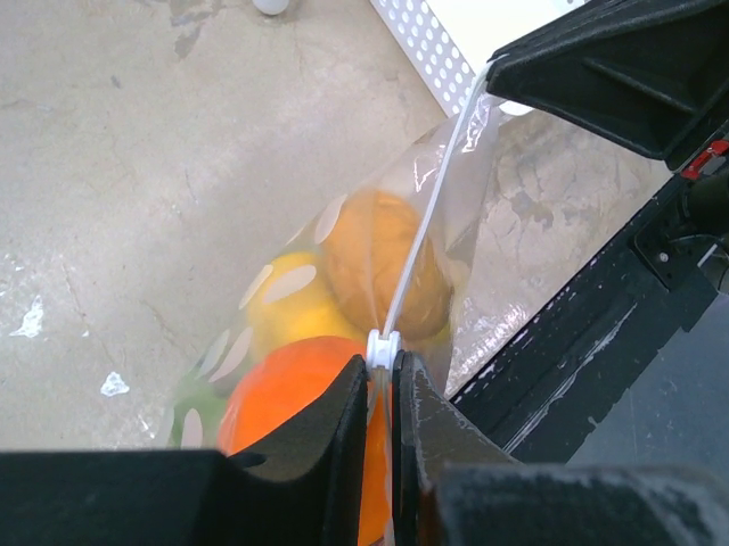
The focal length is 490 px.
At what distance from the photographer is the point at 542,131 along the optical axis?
1.579 ft

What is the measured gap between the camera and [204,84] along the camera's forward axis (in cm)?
41.9

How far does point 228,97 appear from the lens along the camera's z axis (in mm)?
421

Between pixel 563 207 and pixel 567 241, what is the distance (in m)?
0.035

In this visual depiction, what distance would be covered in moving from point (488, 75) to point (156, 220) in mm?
293

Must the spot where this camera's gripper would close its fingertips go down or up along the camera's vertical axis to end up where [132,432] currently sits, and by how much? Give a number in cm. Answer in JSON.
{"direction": "down", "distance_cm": 8.8}

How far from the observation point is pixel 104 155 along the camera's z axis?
0.394 m

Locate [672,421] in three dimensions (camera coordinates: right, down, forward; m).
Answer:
(0.300, 0.145, 0.443)

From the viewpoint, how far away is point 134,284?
0.381 meters

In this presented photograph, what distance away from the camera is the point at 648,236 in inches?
18.62

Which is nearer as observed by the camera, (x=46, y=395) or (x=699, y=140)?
(x=699, y=140)

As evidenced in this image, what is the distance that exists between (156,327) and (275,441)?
12.95 inches

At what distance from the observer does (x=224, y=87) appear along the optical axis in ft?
1.386

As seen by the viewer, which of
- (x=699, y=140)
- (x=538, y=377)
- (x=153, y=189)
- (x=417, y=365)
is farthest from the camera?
(x=538, y=377)

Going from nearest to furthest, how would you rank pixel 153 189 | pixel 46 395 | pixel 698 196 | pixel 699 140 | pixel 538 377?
pixel 699 140, pixel 46 395, pixel 153 189, pixel 538 377, pixel 698 196

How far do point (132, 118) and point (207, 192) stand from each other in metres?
0.081

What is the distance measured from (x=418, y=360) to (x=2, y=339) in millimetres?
345

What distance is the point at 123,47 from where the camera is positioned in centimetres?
41.2

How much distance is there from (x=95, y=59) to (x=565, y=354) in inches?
18.34

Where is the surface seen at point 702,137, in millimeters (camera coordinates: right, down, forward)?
(131, -53, 177)

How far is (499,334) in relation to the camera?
432 millimetres

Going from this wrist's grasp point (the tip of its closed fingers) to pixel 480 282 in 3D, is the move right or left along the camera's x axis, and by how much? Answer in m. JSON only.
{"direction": "right", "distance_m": 0.098}

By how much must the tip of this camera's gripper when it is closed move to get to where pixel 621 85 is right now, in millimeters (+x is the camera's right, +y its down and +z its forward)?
(93, -99, 34)

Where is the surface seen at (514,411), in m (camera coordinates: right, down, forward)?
(0.132, 0.121, 0.416)

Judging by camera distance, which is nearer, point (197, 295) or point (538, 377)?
point (197, 295)

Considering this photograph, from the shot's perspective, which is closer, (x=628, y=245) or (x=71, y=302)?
(x=71, y=302)

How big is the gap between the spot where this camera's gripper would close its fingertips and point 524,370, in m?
0.316
